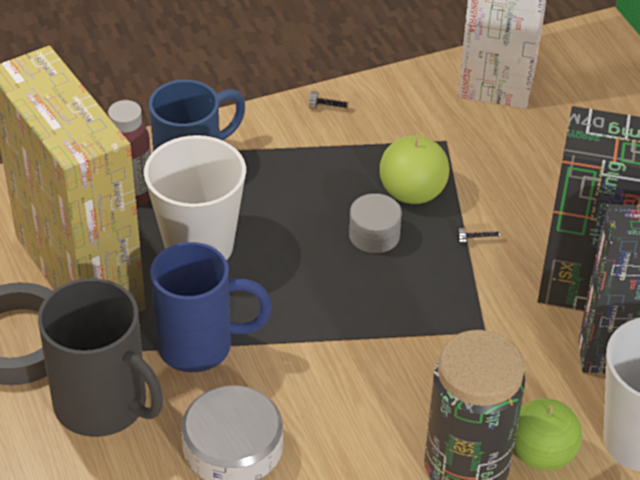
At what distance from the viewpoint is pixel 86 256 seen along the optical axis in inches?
53.54

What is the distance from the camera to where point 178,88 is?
60.89 inches

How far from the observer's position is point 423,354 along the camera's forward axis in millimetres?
1424

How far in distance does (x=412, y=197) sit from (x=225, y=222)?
0.194m

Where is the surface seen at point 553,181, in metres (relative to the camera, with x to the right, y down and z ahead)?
(0.233, -0.058, 1.580)

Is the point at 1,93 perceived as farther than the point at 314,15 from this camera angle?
No

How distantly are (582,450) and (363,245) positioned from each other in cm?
29.2

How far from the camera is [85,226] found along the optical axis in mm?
1335

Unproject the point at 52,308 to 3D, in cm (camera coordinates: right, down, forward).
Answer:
(-22.3, 5.7, 132.5)

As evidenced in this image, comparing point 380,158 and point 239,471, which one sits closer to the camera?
point 239,471

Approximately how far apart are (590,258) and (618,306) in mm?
78

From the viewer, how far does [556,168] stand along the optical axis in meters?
1.593

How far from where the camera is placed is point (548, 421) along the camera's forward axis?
4.286 ft

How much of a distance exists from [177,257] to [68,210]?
0.379ft

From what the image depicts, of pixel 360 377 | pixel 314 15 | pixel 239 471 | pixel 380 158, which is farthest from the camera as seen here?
pixel 314 15

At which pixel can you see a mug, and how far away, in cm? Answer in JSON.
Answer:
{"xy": [102, 375], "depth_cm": 129.8}

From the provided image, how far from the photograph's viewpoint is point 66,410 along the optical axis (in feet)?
4.393

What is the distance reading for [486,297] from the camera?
4.831ft
